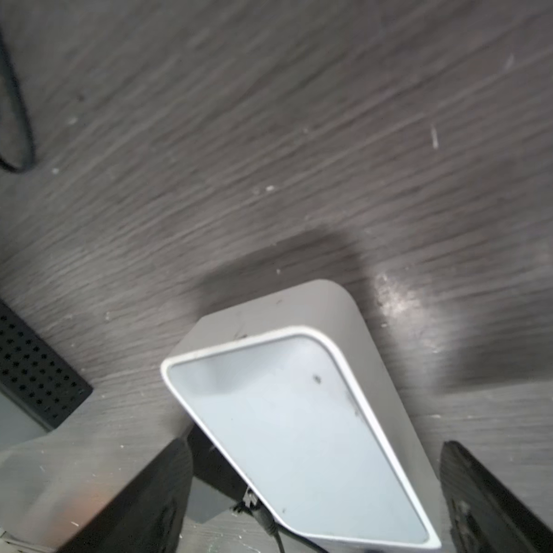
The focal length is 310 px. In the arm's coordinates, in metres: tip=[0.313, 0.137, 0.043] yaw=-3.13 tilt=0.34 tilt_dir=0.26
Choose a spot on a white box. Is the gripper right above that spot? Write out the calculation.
White box: at (274, 373)
Going straight down, the gripper lands at: (317, 440)
Error right in the image ≈ -0.013 m
Error up in the image ≈ 0.024 m
Image right, in the arm's axes = (cos(yaw), sin(yaw)) = (cos(-3.13), sin(-3.13)) = (-1.000, -0.012)
Image up, in the arm's axes = (-sin(yaw), cos(yaw)) = (0.012, -1.000)
Move = error right * image right + error up * image up = -0.013 * (-1.000, -0.012) + 0.024 * (0.012, -1.000) = (0.013, -0.024) m
New position = tip + move = (0.313, 0.137) + (0.013, -0.024) = (0.326, 0.113) m
Distance to move = sqrt(0.013^2 + (-0.024)^2) = 0.027 m
Lined up (within 0.02 m)? 0.027 >= 0.02, so no
